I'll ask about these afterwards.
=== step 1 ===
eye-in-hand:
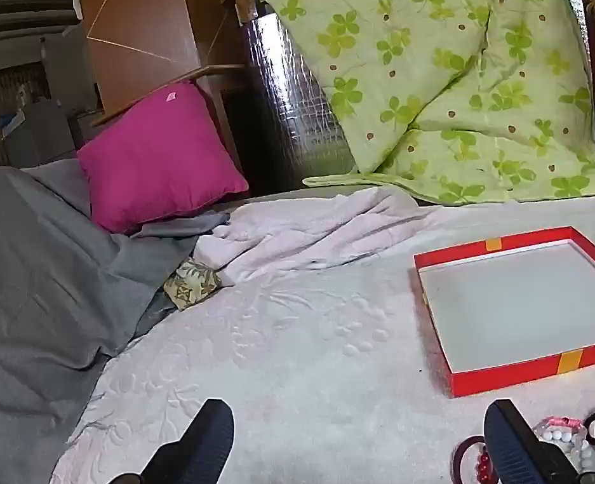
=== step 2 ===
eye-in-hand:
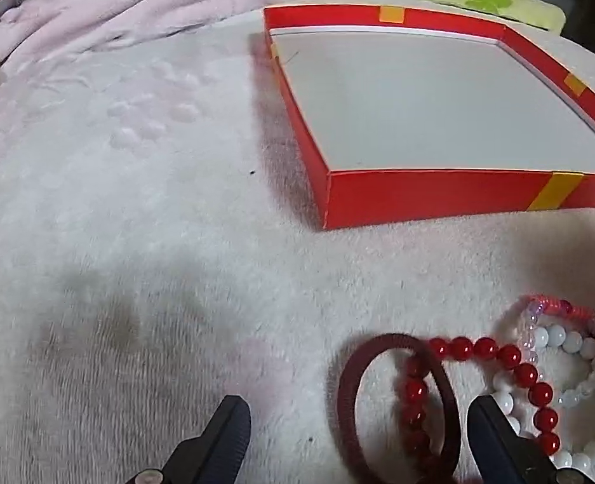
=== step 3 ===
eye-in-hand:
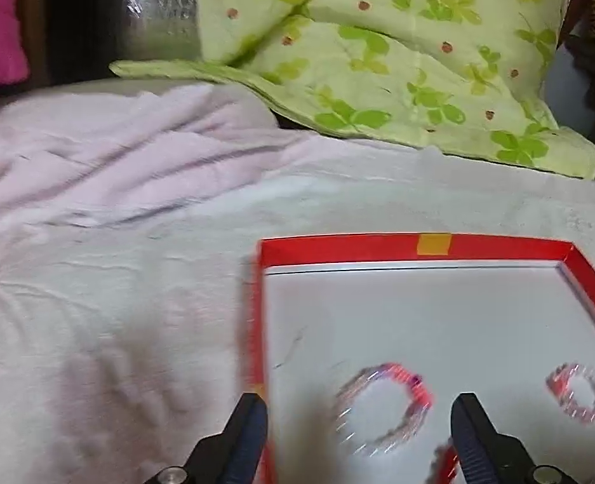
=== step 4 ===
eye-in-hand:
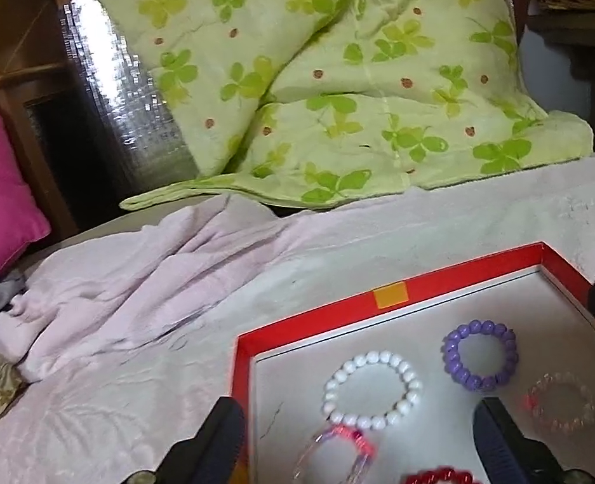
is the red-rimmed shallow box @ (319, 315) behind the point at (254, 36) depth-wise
No
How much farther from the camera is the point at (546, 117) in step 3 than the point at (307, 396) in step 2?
20.4 inches
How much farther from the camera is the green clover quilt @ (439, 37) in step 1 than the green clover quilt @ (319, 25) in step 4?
7.9 inches
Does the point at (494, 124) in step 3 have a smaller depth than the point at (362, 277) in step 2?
No
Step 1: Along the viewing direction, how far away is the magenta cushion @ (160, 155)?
Approximately 35.2 inches
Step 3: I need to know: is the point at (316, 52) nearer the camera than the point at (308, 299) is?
No
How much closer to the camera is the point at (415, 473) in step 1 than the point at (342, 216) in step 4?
9.5 inches
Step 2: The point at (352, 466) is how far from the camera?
Approximately 4.3 inches
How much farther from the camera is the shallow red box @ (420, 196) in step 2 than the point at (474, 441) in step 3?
3.3 inches
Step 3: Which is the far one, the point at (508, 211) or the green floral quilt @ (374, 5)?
The green floral quilt @ (374, 5)
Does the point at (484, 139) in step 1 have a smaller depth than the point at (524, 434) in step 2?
No
